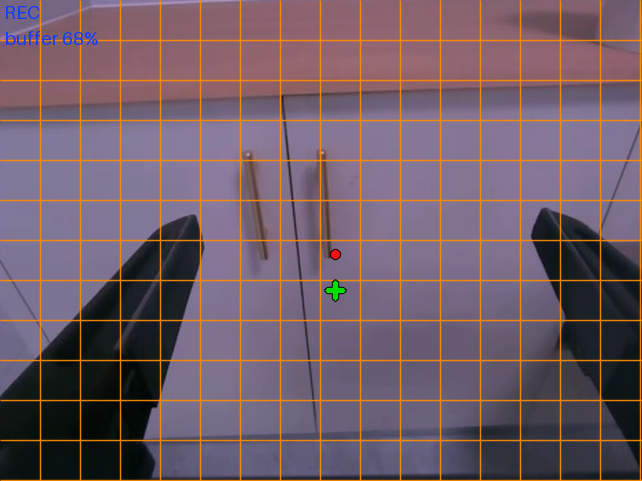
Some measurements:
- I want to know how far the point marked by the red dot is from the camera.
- 601 millimeters
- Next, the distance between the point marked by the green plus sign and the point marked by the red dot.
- 65 millimeters
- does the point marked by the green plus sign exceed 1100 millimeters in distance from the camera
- no
